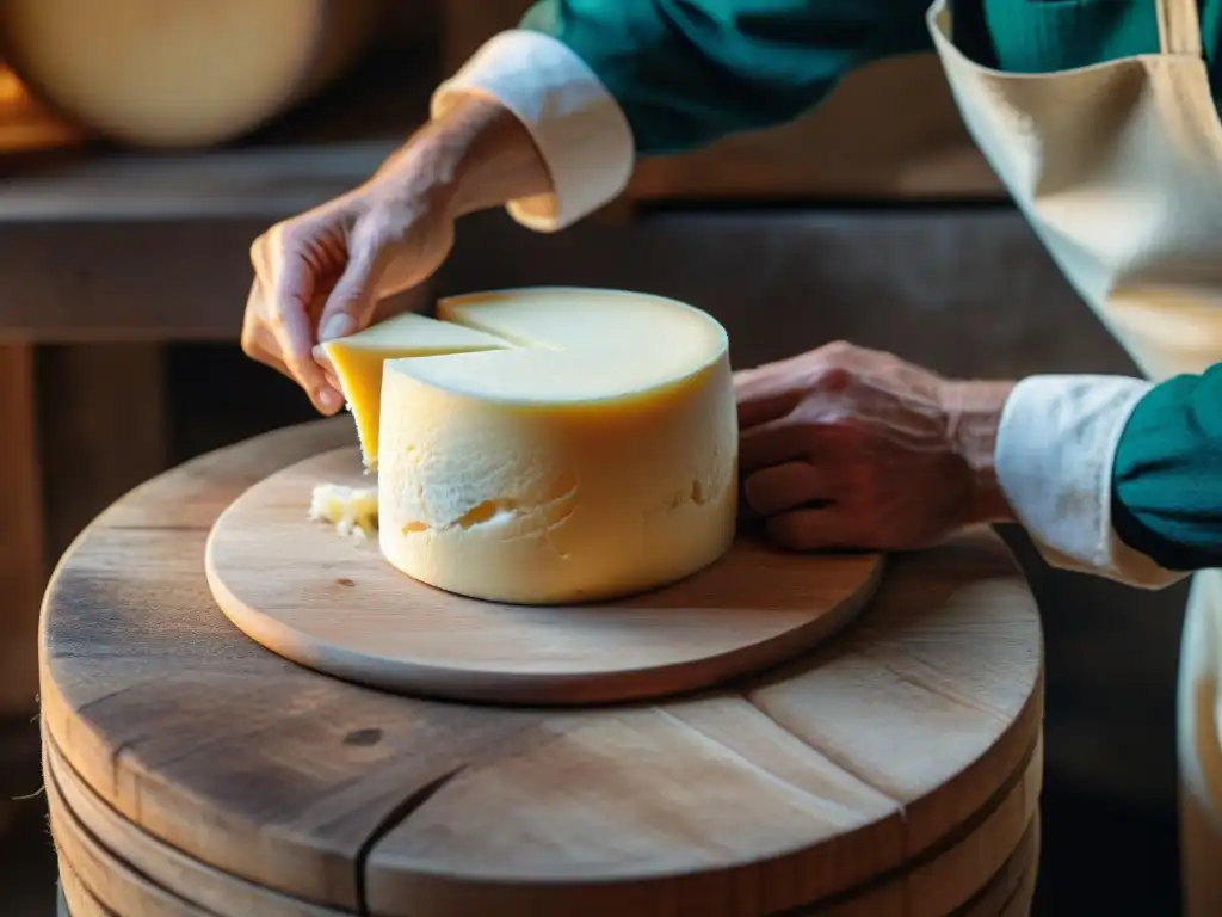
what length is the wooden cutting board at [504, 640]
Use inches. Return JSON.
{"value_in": 11.4}
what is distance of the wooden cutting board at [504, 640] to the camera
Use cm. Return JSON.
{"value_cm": 98.0}
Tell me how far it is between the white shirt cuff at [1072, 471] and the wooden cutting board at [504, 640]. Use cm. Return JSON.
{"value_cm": 28.7}
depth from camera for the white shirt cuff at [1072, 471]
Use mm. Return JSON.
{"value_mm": 1058}
